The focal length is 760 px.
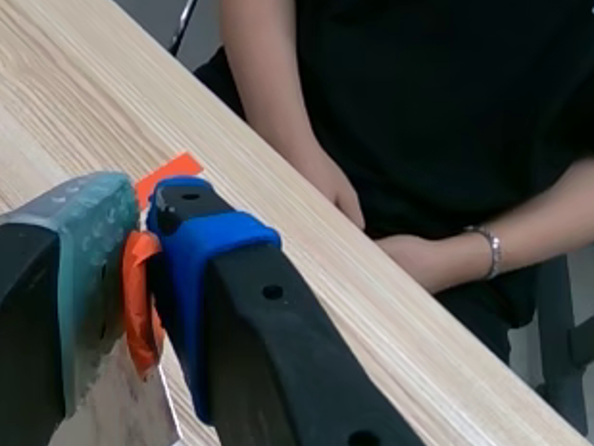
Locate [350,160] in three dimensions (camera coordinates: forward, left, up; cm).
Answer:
(75.1, -5.1, 6.2)

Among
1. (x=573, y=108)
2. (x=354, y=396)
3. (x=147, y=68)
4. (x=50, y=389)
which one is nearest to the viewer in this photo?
(x=354, y=396)

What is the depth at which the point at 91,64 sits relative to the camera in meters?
0.58

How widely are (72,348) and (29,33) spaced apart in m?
0.53

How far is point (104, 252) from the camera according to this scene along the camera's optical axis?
0.377 feet

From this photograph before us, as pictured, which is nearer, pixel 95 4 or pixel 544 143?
pixel 95 4

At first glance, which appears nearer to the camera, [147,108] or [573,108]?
[147,108]

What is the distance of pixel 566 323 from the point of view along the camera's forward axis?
1.52 m

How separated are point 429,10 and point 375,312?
0.975 ft

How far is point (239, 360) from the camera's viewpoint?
90mm

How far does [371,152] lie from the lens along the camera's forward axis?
74.0 cm

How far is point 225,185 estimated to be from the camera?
0.56m

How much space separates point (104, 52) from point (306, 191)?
19.6 centimetres

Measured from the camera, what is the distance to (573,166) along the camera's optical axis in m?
0.79

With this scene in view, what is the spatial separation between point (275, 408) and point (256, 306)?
15mm

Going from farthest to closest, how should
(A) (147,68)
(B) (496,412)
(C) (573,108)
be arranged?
1. (C) (573,108)
2. (A) (147,68)
3. (B) (496,412)

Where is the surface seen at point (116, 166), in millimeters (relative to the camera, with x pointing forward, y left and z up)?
(534, 131, 41)

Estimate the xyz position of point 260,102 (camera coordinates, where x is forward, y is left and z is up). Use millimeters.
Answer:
(731, 37, 117)

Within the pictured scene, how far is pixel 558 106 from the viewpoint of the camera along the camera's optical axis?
2.312 ft

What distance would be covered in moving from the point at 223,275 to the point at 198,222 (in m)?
0.02

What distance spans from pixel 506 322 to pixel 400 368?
1.027 ft

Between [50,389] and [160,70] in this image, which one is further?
[160,70]

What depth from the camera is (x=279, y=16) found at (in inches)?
29.76
